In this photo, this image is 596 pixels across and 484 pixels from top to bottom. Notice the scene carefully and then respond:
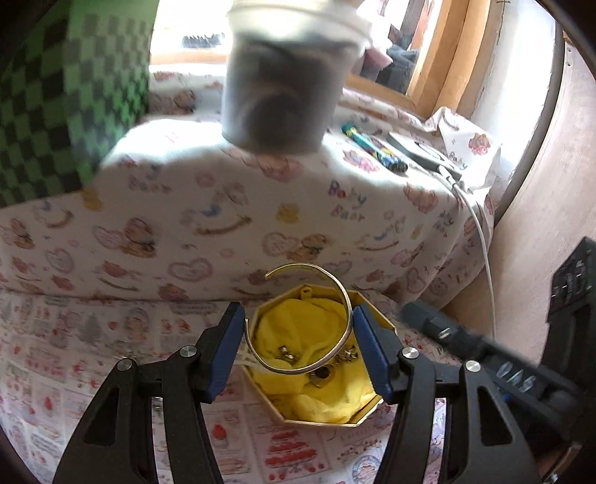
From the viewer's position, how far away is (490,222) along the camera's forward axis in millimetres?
203

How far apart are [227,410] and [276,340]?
0.238 feet

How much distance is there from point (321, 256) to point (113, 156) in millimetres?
178

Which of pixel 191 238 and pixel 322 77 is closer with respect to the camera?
pixel 322 77

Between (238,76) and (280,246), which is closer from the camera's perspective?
(238,76)

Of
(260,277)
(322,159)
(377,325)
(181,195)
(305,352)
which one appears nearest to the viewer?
(377,325)

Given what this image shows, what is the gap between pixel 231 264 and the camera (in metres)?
0.177

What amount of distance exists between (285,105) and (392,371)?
0.464 ft

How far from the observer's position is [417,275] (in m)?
0.251

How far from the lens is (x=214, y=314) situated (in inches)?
7.80

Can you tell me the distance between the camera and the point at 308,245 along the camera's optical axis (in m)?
0.184

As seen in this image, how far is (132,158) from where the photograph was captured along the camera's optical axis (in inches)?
3.91

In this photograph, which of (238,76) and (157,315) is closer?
(238,76)

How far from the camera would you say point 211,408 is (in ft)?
0.452

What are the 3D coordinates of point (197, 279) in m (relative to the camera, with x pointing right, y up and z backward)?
(-0.083, -0.026, -0.179)

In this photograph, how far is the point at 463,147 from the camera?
0.221m

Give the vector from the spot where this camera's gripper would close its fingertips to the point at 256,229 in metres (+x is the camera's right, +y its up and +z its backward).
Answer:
(-0.027, 0.048, -0.026)

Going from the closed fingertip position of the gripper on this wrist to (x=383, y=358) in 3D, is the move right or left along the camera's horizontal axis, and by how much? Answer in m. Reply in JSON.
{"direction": "right", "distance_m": 0.032}

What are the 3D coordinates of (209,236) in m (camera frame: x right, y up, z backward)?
(-0.060, 0.008, -0.150)

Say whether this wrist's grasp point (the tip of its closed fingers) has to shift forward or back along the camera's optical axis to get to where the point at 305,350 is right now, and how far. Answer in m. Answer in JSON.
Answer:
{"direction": "forward", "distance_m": 0.046}

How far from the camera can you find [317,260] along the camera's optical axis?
0.203 meters

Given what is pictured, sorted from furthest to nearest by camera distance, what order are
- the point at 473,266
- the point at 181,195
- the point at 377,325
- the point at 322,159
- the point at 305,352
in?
the point at 473,266 > the point at 305,352 > the point at 322,159 > the point at 181,195 > the point at 377,325

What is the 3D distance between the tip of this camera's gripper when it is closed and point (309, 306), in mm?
70

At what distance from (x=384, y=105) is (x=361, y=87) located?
0.142ft

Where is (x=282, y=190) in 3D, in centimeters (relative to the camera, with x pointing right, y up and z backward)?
(-0.9, 3.5, -13.4)

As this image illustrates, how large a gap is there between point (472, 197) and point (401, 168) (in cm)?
12.2

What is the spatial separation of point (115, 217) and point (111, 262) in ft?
0.165
